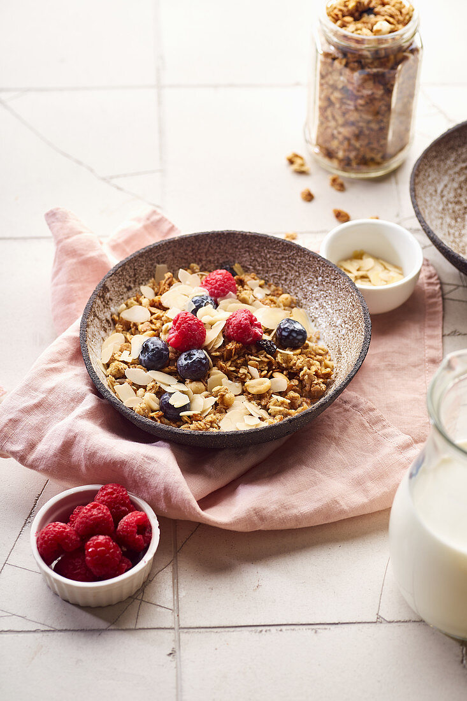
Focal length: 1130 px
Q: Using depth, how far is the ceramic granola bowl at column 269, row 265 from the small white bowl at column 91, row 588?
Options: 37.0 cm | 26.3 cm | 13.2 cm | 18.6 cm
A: 26.3 cm
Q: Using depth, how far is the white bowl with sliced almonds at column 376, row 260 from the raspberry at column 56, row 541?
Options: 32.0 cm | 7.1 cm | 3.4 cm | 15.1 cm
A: 32.0 cm
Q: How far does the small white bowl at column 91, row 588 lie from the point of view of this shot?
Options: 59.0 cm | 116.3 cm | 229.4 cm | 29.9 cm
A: 59.0 cm
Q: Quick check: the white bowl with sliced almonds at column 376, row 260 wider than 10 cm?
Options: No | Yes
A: No
